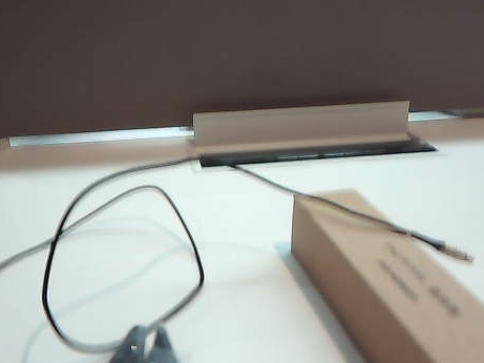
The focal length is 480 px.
Along the tool axis, the cardboard box @ column 433, row 343 sits beyond the tool tip by 13.9 centimeters.
For the fingers to line up with the cardboard box @ column 433, row 343, the hand should shift 15.5 centimeters right.
